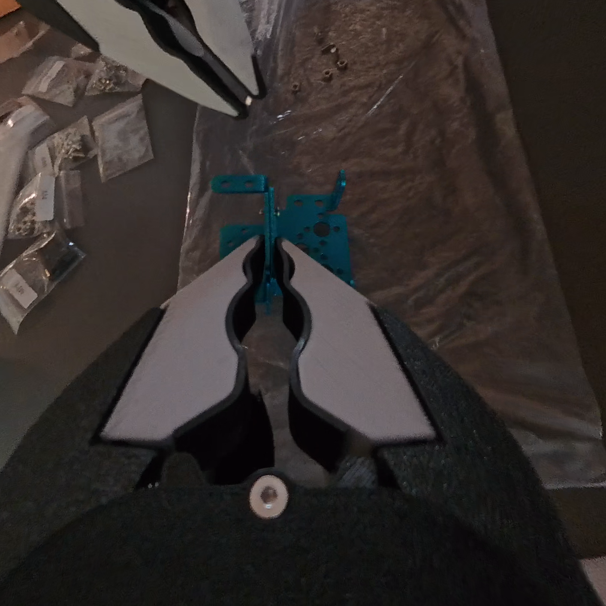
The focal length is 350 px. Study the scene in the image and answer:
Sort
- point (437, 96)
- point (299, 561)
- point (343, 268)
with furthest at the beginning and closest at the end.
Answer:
point (437, 96), point (343, 268), point (299, 561)

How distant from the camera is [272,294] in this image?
15.2 centimetres

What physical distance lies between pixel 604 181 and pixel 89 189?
0.278 m

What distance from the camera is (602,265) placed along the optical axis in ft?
0.502

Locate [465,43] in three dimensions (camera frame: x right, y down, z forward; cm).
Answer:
(8.9, -14.5, 18.9)

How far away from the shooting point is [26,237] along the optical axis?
0.209 m

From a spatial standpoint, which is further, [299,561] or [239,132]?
[239,132]

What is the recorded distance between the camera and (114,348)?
3.12 inches

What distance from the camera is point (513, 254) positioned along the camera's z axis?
0.159 meters

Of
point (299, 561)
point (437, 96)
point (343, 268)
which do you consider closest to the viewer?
point (299, 561)

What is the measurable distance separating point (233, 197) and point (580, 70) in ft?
0.611

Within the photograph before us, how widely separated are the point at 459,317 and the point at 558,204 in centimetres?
6.8

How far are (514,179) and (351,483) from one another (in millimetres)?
166

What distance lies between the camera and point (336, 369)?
0.080 metres

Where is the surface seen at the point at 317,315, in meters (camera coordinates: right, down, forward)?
(0.003, 0.003, 0.094)

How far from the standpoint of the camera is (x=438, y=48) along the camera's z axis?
191 millimetres

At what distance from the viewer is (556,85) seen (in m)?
0.175

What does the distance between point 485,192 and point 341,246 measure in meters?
0.073

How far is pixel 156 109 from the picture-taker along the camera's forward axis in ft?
0.712

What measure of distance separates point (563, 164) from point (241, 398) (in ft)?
0.596

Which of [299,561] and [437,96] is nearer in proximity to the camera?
[299,561]

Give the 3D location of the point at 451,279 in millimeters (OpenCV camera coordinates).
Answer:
(65, -12, 161)
